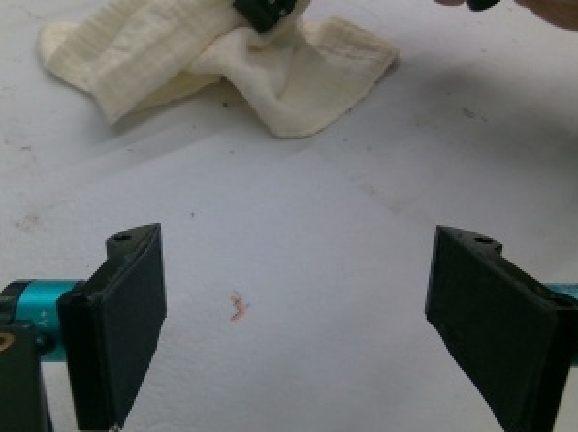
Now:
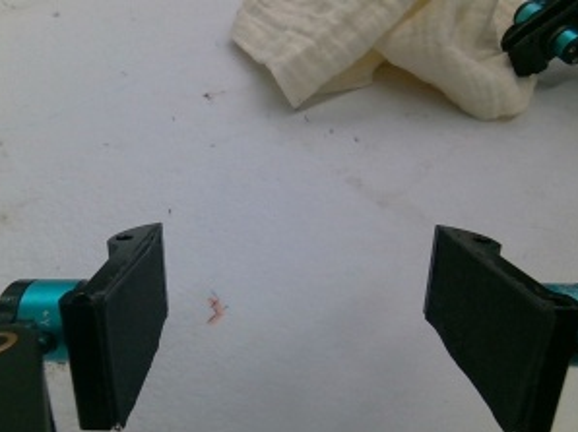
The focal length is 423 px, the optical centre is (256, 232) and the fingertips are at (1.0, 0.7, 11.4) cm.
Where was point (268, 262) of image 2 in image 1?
[287, 263]
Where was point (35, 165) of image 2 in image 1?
[64, 169]
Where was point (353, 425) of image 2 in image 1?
[368, 417]
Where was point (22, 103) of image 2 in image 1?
[49, 110]
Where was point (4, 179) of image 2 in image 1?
[35, 182]
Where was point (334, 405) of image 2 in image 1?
[350, 399]
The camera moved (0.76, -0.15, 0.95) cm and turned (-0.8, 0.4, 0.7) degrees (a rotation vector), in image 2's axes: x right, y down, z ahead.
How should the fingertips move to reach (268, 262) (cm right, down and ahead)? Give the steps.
In image 1: (287, 263)
Lens distortion: small
With the camera's turn undone = (287, 263) rotated by (0.8, -0.4, -0.7) degrees = (284, 257)
Disparity in x = 284 - 268 = 16 px
Pixels from centre = 284 - 256 = 28 px
Depth = (focal length · move right - pixels from centre · move ahead) / disparity = (423 · 0.76 - 28 · 0.95) / 16 = (321.48 - 26.6) / 16 = 294.88 / 16 = 18.4 cm
Right of the camera = (x - centre x) · depth / focal length = (268 - 256) · 18.4 / 423 = 0.5 cm
Down from the camera = (y - centre y) · depth / focal length = (262 - 232) · 18.4 / 423 = 1.3 cm
Offset = (right, down, depth) - fingertips = (0.5, 1.3, 18.4) - (1.0, 0.7, 11.4) = (-0.5, 0.6, 7.0) cm
Between the fingers? no
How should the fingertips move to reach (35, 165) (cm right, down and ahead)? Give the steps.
In image 1: (64, 169)
Lens distortion: small
With the camera's turn undone = (64, 169) rotated by (0.8, -0.4, -0.7) degrees = (59, 165)
Disparity in x = 59 - 35 = 24 px
Pixels from centre = 59 - 256 = -197 px
Depth = (focal length · move right - pixels from centre · move ahead) / disparity = (423 · 0.76 - (-197) · 0.95) / 24 = (321.48 - (-187.15)) / 24 = 508.63 / 24 = 21.2 cm
Right of the camera = (x - centre x) · depth / focal length = (35 - 256) · 21.2 / 423 = -11.1 cm
Down from the camera = (y - centre y) · depth / focal length = (165 - 232) · 21.2 / 423 = -3.4 cm
Offset = (right, down, depth) - fingertips = (-11.1, -3.4, 21.2) - (1.0, 0.7, 11.4) = (-12.1, -4.1, 9.8) cm
Between the fingers? no
